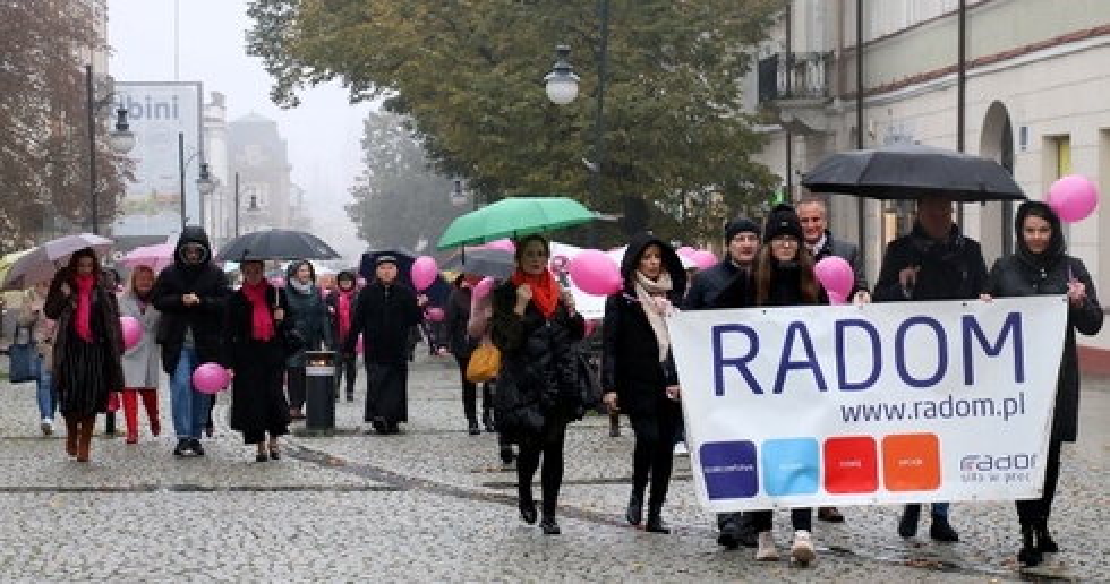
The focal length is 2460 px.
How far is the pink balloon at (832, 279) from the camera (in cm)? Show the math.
Edges: (822, 258), (846, 301)
Actual span ≈ 27.3 cm
Span in pixels = √((846 − 822)² + (301 − 258)²) = 49 px
Distance from the camera = focal length × actual span ÷ span in pixels = 2460 × 27.3 ÷ 49 = 1370.6 cm
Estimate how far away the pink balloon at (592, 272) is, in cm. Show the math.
Edges: (568, 272), (620, 272)
Actual span ≈ 28.8 cm
Span in pixels = 620 − 568 = 52 px
Distance from the camera = focal length × actual span ÷ span in pixels = 2460 × 28.8 ÷ 52 = 1362.5 cm
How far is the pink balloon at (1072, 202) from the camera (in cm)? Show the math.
Edges: (1045, 198), (1098, 198)
Actual span ≈ 26.9 cm
Span in pixels = 1098 − 1045 = 53 px
Distance from the camera = focal length × actual span ÷ span in pixels = 2460 × 26.9 ÷ 53 = 1248.6 cm
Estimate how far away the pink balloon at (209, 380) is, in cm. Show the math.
Edges: (191, 376), (231, 376)
Actual span ≈ 31.4 cm
Span in pixels = 231 − 191 = 40 px
Distance from the camera = focal length × actual span ÷ span in pixels = 2460 × 31.4 ÷ 40 = 1931.1 cm
